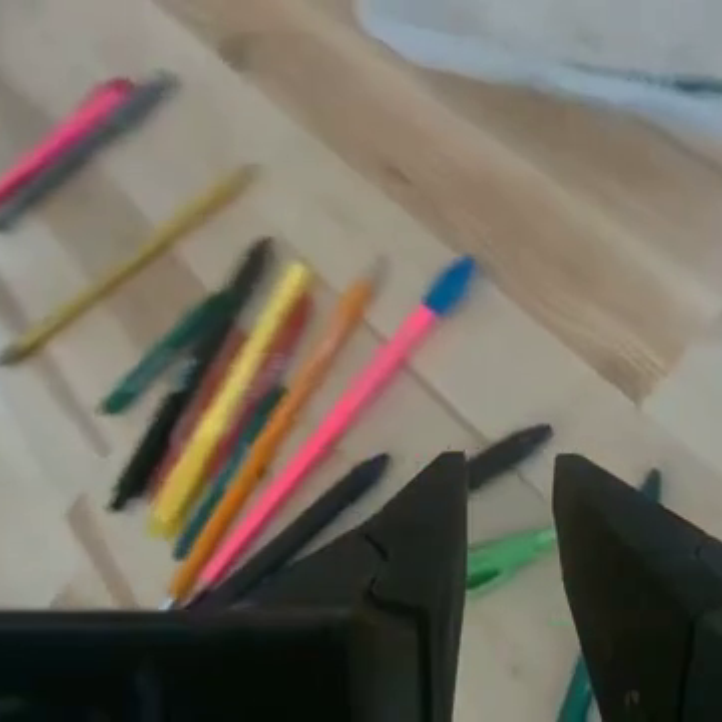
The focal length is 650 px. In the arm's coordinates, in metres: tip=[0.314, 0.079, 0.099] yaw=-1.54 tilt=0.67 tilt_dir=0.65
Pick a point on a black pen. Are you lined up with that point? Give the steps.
Black pen: at (133, 482)
Going straight down, the gripper lands at: (630, 477)
Offset right in the image ≈ -0.221 m
Offset up in the image ≈ -0.003 m
Image right, in the arm's axes = (cos(yaw), sin(yaw)) = (cos(-1.54), sin(-1.54)) = (0.031, -1.000)
Image up, in the arm's axes = (-sin(yaw), cos(yaw)) = (1.000, 0.031)
Move = offset right * image right + offset up * image up = -0.221 * (0.031, -1.000) + (-0.003) * (1.000, 0.031) = (-0.010, 0.221) m
Goal = tip + move = (0.314, 0.079) + (-0.010, 0.221) = (0.304, 0.300) m
Distance to move = sqrt((-0.010)^2 + 0.221^2) = 0.221 m
Lined up (within 0.02 m)? 0.221 >= 0.02, so no
